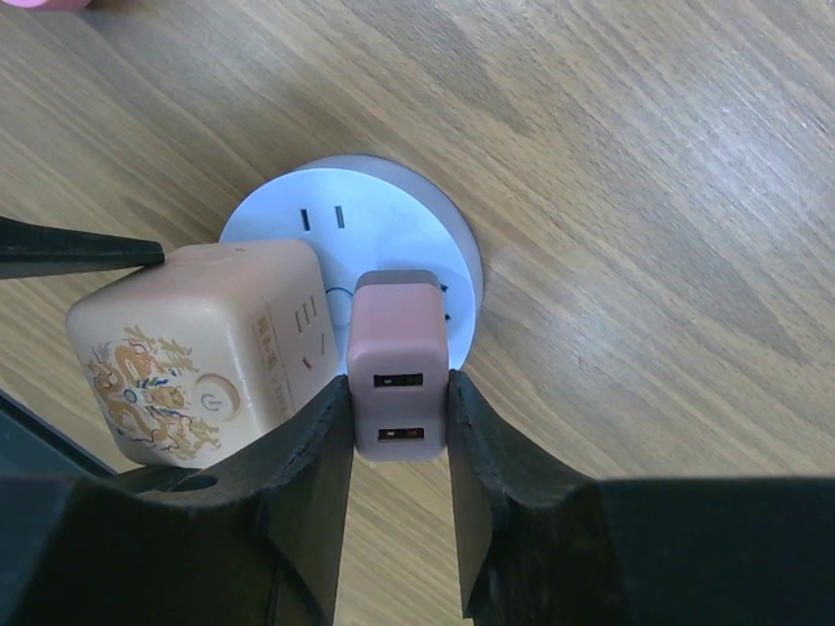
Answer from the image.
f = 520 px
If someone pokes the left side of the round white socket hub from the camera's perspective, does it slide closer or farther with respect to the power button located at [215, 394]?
farther
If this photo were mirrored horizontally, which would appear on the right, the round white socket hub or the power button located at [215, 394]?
the power button
